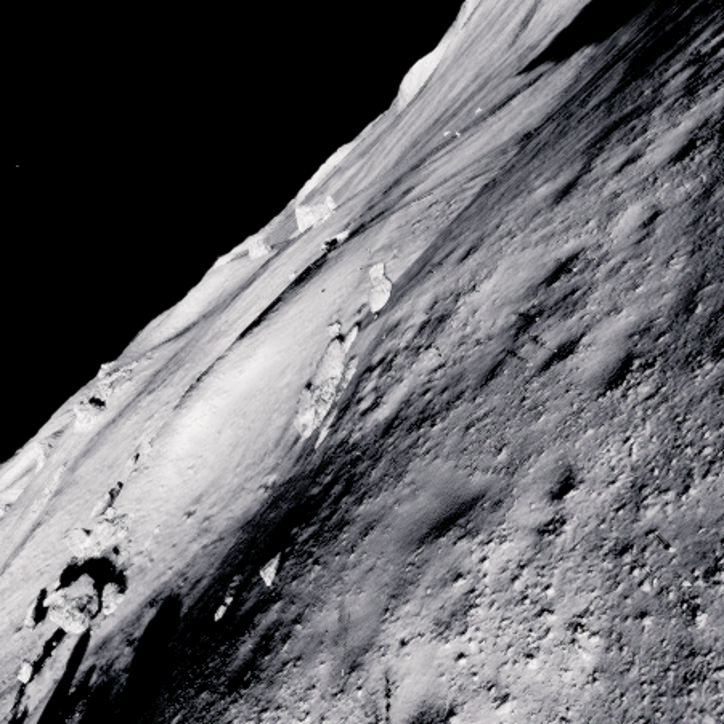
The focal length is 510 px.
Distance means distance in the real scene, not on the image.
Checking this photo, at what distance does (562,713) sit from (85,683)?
13.8m

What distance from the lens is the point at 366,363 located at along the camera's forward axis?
11.1 m

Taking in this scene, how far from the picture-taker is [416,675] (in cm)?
464

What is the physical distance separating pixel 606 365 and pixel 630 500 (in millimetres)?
1708

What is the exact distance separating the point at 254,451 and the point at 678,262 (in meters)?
12.0

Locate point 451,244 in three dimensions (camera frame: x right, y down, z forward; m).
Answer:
(2.05, -2.76, 12.11)

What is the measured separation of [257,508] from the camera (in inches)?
503

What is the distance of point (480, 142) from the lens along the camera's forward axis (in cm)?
2166

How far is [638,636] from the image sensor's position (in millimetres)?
3565

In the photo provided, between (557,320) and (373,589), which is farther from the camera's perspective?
(557,320)

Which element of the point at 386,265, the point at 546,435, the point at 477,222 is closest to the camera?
the point at 546,435

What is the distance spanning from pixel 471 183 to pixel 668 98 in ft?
22.1

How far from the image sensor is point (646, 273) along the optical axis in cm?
613

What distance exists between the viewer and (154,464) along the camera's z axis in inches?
773

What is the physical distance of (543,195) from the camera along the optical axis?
9.94m

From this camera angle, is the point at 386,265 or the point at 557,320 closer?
the point at 557,320

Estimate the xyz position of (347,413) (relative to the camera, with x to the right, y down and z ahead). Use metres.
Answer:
(-0.33, 1.01, 10.32)

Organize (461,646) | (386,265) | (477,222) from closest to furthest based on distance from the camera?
(461,646) < (477,222) < (386,265)

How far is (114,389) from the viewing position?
5707cm

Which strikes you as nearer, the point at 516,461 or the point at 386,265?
the point at 516,461

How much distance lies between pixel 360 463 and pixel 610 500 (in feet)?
15.4

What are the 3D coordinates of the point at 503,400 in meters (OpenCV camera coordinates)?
(1.73, 0.47, 6.58)

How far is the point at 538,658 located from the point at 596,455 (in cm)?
176
